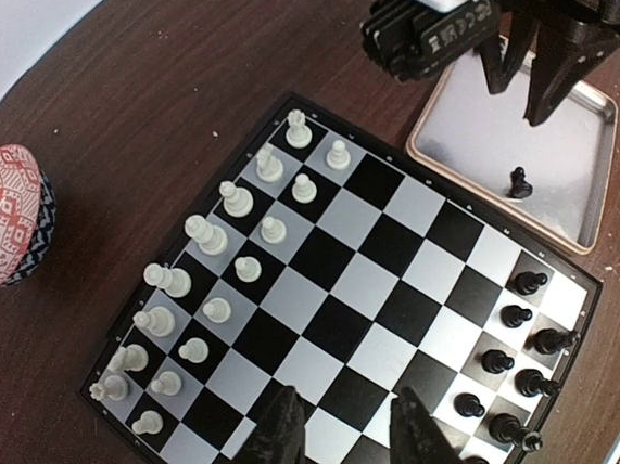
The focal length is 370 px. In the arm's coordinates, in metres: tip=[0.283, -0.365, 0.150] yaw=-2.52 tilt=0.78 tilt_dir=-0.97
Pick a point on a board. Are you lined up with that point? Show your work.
Board: pixel (380, 296)
Spot straight below the gripper: (342, 372)
Offset right in the image ≈ 0.023 m
Offset up in the image ≈ 0.048 m
Image right, in the arm's axes = (cos(yaw), sin(yaw)) = (cos(-2.52), sin(-2.52)) = (-0.813, -0.582)
Image up, in the arm's axes = (-sin(yaw), cos(yaw)) = (0.582, -0.813)
Move = offset right * image right + offset up * image up = 0.023 * (-0.813, -0.582) + 0.048 * (0.582, -0.813) = (0.009, -0.052) m
Target = tip + move = (0.283, -0.365) + (0.009, -0.052) = (0.292, -0.417) m
Length of the move = sqrt(0.009^2 + (-0.052)^2) = 0.053 m
Lined up (within 0.02 m)? 0.053 >= 0.02, so no
